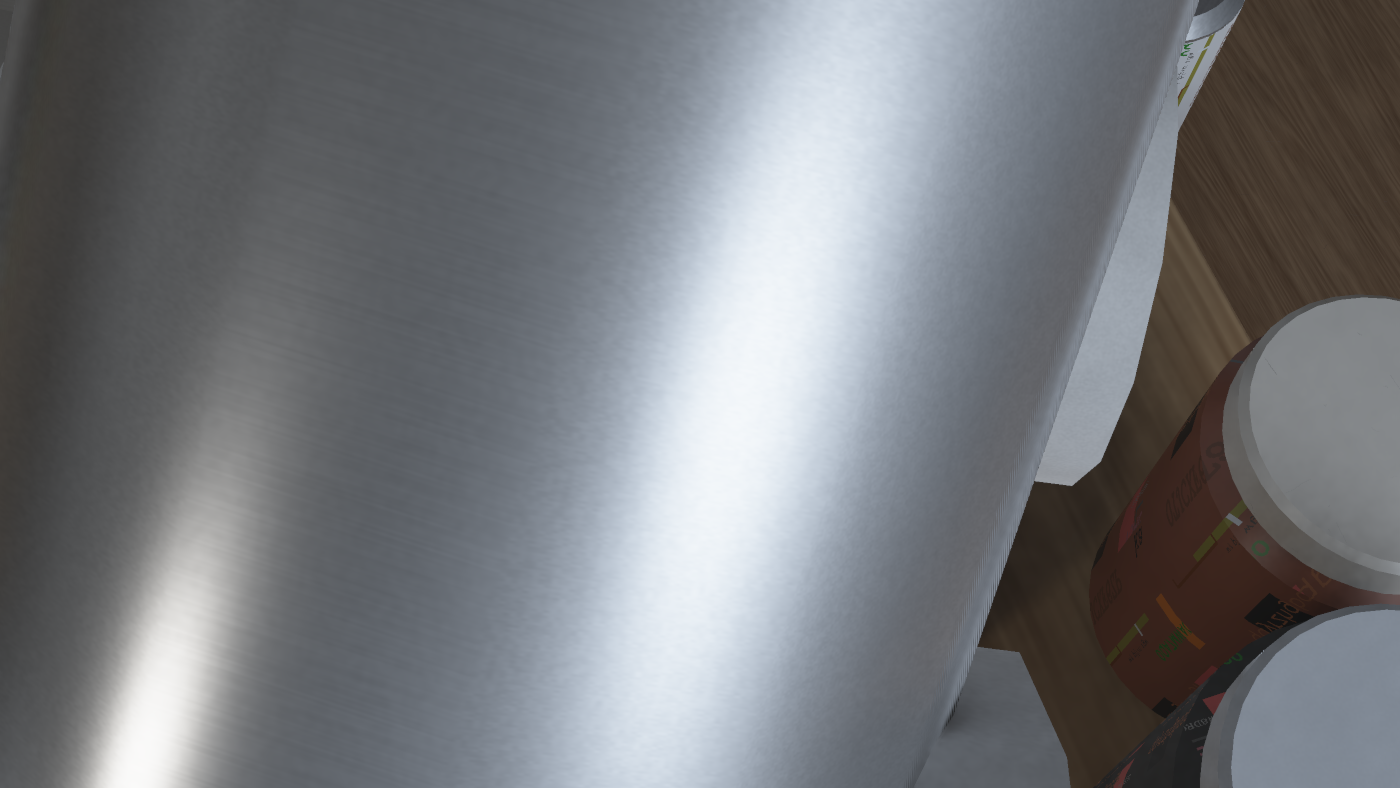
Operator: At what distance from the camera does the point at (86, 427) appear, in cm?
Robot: 10.4 centimetres.
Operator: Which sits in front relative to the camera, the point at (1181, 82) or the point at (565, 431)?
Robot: The point at (565, 431).
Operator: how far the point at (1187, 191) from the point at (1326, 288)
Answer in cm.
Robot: 14.2 centimetres.
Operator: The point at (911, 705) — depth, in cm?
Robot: 11.8 centimetres.
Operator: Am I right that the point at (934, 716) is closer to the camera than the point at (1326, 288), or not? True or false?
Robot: True.
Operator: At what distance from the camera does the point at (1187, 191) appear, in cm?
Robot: 147.8 centimetres.
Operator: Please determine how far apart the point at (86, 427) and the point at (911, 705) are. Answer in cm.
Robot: 5.7 centimetres.
